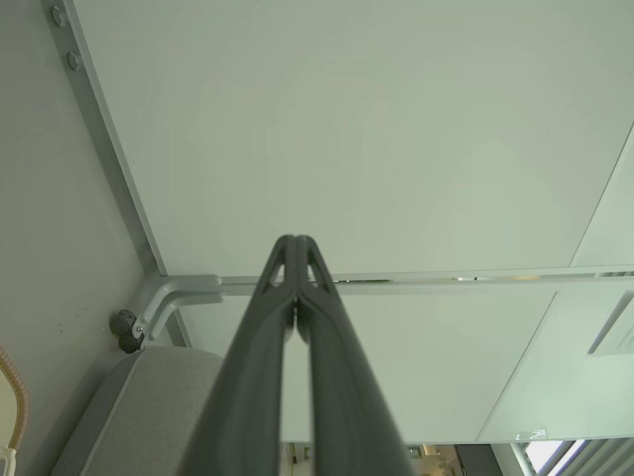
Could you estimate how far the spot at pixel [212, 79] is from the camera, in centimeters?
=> Close to 62.2 cm.
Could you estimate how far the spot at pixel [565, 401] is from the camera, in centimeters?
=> Close to 129.8 cm.
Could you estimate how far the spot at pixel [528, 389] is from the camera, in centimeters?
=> Close to 124.7 cm.
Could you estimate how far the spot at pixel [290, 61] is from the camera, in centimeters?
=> Close to 61.2 cm.
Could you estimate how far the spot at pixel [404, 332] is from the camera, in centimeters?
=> Close to 106.5 cm.
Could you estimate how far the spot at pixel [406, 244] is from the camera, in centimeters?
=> Close to 87.5 cm.
